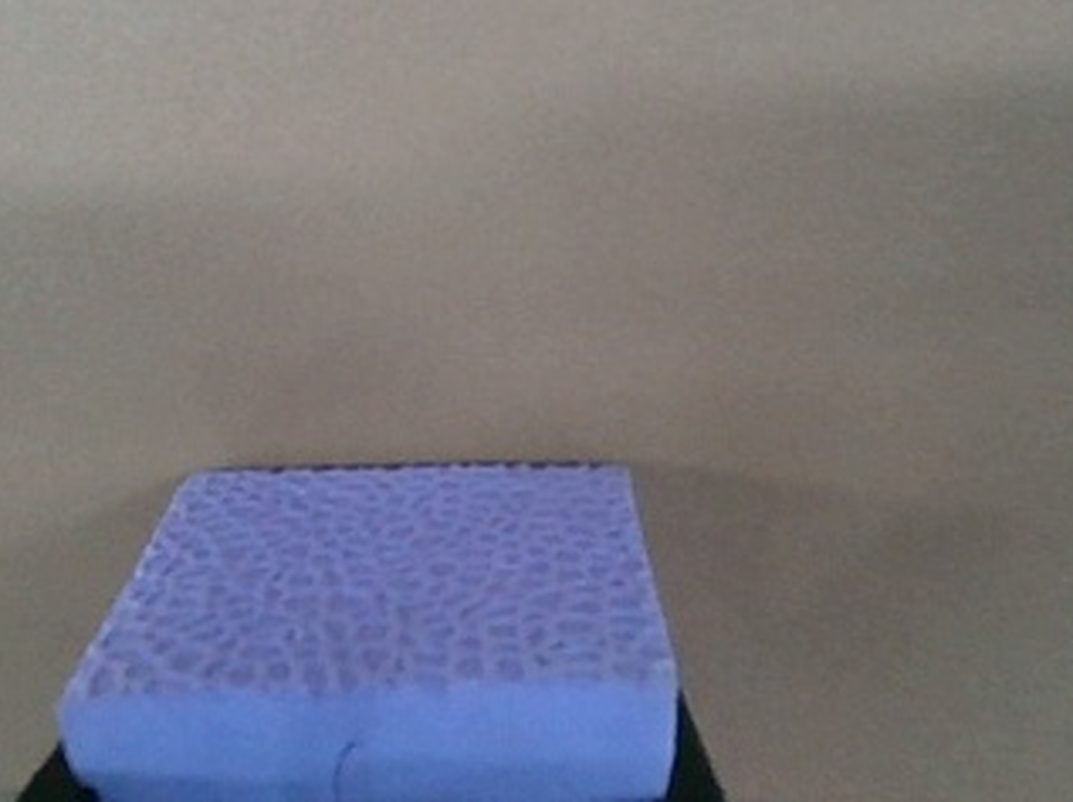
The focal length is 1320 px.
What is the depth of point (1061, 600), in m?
0.181
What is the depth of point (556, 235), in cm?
16.7
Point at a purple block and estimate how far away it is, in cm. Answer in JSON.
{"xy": [374, 698], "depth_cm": 12.3}
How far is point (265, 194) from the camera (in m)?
0.165
